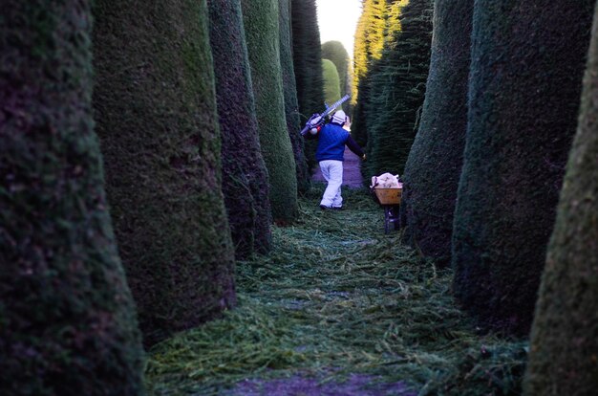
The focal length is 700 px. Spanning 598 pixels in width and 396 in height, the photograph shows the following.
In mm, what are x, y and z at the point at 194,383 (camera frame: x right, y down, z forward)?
(-585, 1034, 3889)

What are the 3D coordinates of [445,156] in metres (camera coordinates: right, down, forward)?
(1.45, -0.41, 6.90)

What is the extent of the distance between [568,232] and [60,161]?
201 cm

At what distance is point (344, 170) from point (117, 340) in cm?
1852

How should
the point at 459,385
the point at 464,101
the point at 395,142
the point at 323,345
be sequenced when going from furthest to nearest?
the point at 395,142, the point at 464,101, the point at 323,345, the point at 459,385

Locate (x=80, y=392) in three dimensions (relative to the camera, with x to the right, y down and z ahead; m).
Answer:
(-0.81, 0.72, 2.58)

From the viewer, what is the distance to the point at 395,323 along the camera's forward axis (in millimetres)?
5152

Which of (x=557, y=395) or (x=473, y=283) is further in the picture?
(x=473, y=283)

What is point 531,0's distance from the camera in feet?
15.4

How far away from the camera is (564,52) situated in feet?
14.7

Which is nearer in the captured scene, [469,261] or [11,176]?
[11,176]

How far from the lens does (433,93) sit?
7.39 m

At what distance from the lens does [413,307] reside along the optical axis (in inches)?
217

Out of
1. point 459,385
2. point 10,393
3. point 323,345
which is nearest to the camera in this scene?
point 10,393

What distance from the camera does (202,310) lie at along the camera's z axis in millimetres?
4797

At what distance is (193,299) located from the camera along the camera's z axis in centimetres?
473

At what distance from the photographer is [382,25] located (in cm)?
1573

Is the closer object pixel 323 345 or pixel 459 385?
pixel 459 385

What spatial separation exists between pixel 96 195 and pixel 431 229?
492cm

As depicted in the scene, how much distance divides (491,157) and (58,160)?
10.5 ft

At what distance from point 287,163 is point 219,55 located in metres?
3.57

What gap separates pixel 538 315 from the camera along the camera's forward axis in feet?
9.62

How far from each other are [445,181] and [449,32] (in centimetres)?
155
